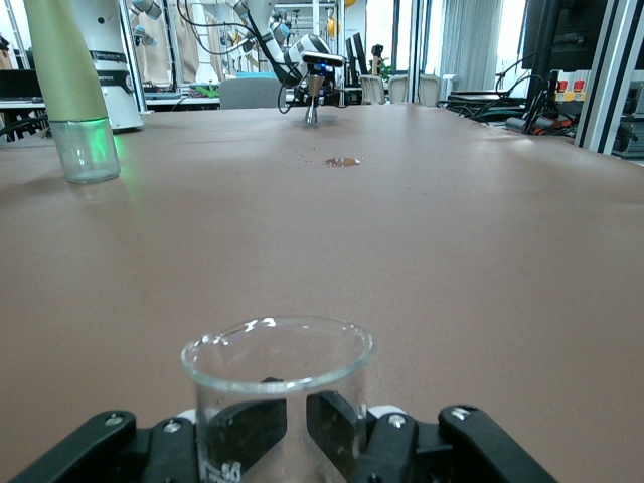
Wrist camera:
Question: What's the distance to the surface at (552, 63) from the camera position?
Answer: ~110.2 cm.

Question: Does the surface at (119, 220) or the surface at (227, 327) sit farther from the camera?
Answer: The surface at (119, 220).

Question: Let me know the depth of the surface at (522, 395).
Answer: ~17.6 cm.

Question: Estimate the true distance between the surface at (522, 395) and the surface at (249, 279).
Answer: ~18.6 cm.

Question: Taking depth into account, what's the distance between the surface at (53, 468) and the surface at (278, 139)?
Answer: ~83.3 cm.

